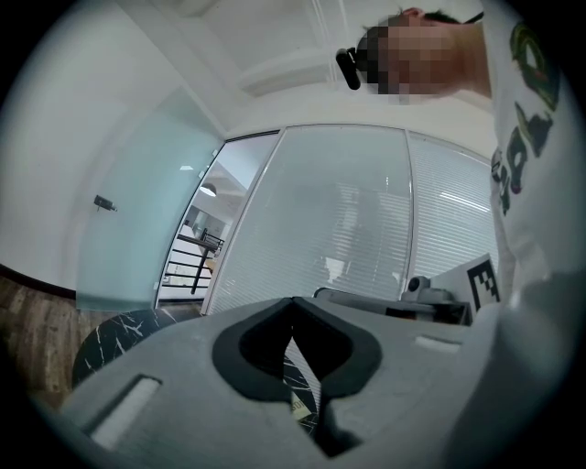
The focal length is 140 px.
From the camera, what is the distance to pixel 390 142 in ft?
2.615

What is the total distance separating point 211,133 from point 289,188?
1.385 meters

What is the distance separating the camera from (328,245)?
2.426 feet

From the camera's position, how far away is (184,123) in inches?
39.33

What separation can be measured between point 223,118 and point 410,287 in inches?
89.98

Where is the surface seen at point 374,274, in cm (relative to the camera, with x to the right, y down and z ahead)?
(40.4, 21.2, 62.1)

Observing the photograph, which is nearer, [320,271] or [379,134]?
[320,271]

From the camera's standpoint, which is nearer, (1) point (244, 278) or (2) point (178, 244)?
(1) point (244, 278)

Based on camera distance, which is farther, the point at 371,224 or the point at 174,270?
the point at 174,270

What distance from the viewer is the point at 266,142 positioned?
1392mm

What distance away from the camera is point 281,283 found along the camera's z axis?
2.465ft

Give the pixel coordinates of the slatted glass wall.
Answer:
(366, 229)

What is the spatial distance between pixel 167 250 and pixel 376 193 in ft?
6.620

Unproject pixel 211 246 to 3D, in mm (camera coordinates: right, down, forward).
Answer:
(-1308, 235, 2031)

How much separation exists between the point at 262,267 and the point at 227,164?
1839 millimetres

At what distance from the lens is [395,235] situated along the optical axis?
25.10 inches

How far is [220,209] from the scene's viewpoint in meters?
3.295

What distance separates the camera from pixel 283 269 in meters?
0.774
